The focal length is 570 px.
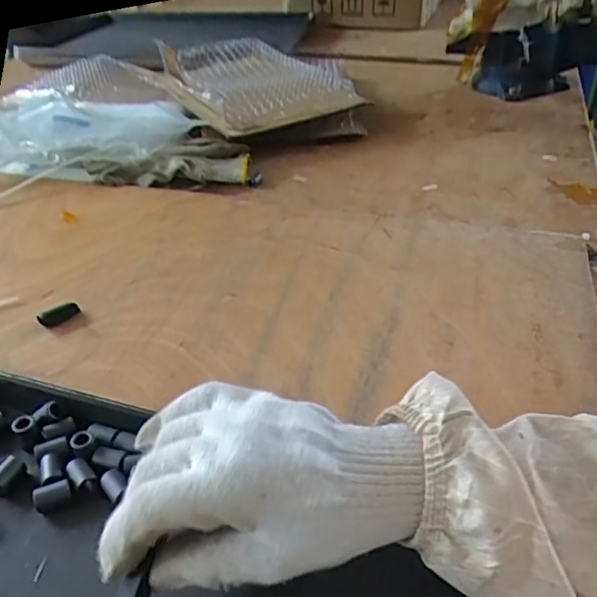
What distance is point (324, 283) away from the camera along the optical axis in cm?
51.4

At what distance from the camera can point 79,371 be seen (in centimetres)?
44.1

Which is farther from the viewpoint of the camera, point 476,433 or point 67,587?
point 67,587

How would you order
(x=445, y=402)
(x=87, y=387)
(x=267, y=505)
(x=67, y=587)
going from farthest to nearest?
(x=87, y=387) > (x=67, y=587) > (x=445, y=402) > (x=267, y=505)

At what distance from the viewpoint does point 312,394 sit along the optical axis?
0.408 m

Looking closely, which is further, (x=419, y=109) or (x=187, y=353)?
(x=419, y=109)

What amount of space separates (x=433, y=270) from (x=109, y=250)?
1.064ft

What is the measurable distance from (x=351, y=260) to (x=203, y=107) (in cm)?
48.1

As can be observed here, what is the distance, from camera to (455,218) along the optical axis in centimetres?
62.9

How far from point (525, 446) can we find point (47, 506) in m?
0.269

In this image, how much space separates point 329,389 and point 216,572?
176mm

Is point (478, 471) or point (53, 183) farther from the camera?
point (53, 183)

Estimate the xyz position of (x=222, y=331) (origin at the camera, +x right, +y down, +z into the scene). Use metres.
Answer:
(-0.063, 0.027, 0.471)

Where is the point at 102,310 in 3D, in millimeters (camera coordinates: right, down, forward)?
(-173, 11, 503)

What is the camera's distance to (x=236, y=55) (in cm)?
106.7

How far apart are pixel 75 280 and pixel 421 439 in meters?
0.396

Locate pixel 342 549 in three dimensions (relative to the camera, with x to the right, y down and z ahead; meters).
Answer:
(0.019, 0.111, 0.252)

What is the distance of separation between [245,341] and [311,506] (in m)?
0.230

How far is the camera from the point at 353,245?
573 millimetres

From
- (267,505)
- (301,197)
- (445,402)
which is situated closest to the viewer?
(267,505)

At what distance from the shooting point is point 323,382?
1.371ft

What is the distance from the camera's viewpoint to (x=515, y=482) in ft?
0.804

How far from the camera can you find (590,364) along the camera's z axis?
420mm
